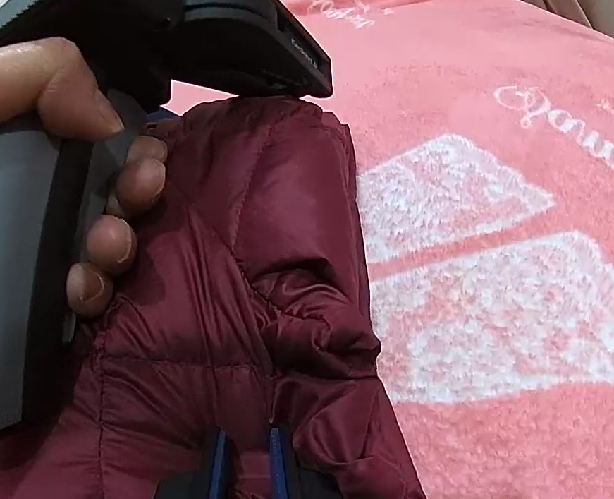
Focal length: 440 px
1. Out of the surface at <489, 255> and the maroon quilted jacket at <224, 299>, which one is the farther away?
the surface at <489, 255>
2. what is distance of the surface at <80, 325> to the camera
4.7 inches
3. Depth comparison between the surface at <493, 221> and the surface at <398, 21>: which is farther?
the surface at <398, 21>
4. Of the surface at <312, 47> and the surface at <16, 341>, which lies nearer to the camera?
the surface at <16, 341>
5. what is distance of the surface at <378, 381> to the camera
4.9 inches
